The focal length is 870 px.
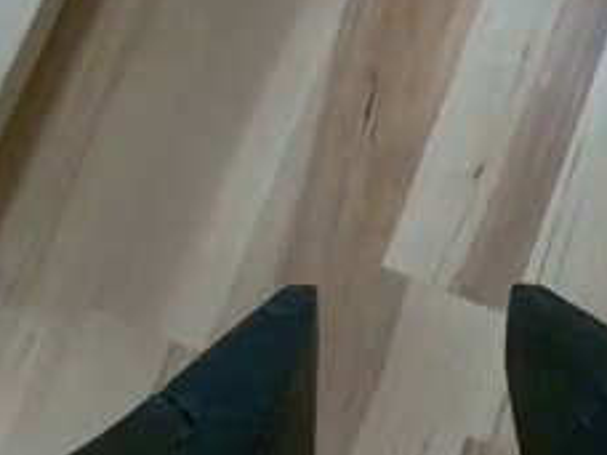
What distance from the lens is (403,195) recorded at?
11.19 inches

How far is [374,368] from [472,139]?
0.081m

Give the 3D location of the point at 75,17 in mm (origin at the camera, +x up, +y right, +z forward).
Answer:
(75, -81, 308)

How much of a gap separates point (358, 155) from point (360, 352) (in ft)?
0.212

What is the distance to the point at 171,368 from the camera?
0.288 meters

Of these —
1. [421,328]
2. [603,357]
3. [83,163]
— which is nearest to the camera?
[603,357]

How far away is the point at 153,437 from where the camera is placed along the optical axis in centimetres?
6.8

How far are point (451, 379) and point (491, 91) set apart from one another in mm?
95

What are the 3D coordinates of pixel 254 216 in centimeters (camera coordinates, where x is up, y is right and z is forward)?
(0.4, -1.6, 29.0)

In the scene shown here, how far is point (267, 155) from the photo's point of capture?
292 mm

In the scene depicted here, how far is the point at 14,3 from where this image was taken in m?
0.264

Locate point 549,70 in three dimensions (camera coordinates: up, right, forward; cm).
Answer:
(5.3, 8.3, 28.2)

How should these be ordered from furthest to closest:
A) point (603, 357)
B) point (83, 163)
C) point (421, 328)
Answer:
point (83, 163) → point (421, 328) → point (603, 357)

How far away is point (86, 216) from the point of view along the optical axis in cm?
29.9

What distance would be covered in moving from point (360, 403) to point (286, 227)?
6.2 centimetres

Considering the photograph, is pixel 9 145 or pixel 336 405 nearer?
pixel 336 405

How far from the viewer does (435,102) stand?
28.6cm

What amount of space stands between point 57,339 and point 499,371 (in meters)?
0.146

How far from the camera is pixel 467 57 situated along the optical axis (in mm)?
287

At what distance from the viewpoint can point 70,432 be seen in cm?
29.0

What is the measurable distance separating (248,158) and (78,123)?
62mm
